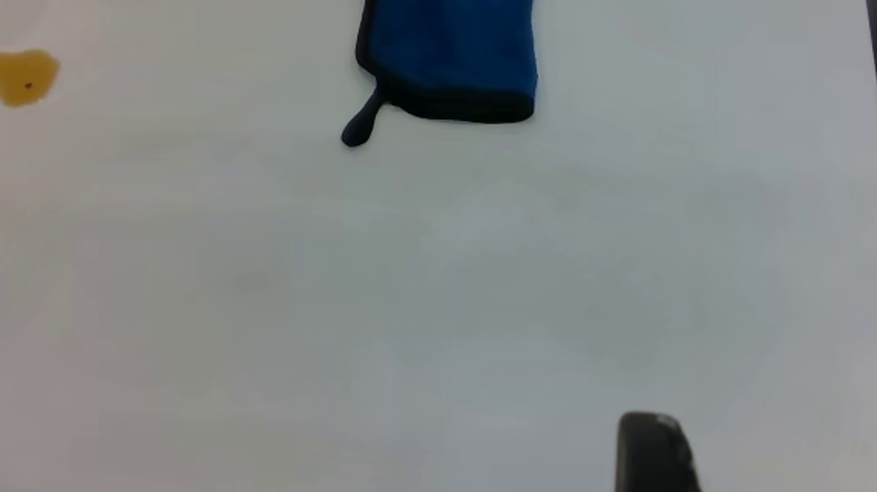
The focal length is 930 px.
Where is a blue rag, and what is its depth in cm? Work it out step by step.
Location: (451, 36)
Opposite edges: (355, 50), (533, 55)
Size in the image = sqrt((533 - 355)^2 + (55 - 50)^2) = 178 px
Physical size: about 11.1 cm
Depth = focal length * physical size / size in the image = 930 * 11.1 / 178 = 58.0 cm
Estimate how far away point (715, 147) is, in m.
0.556
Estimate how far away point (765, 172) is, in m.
0.548
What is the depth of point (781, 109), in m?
0.569
